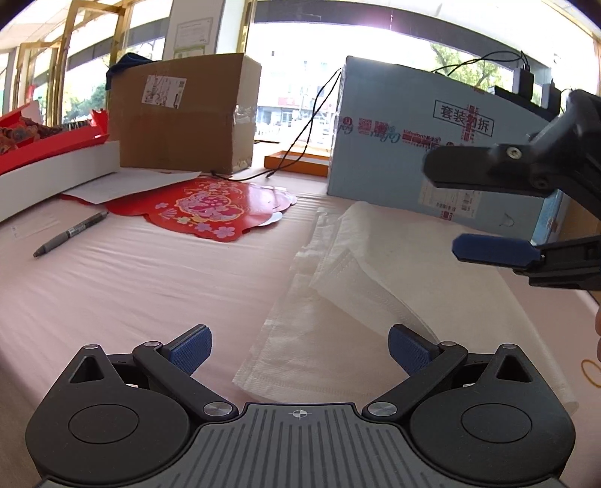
Input: At what distance from the camera does the spot at (275, 308) appear? Report lengths in cm. No need to be exact.
Output: 21
Input: Tell me the distance from the viewpoint to the pen at (71, 233). Report lengths in cm. No need to be exact.
Output: 26
Input: Is the gap between the camera and the pink cloth at (132, 293) smaller than 8.8 centimeters? (yes/no)
Output: no
Input: If I drew a straight line from the pink cloth at (132, 293) to the printed box at (406, 128), how long would it be? Report lengths in cm. No need to be exact.
Output: 49
Input: Who's farther from the camera here, the blue box at (413, 150) or the cardboard box at (180, 113)?
Output: cardboard box
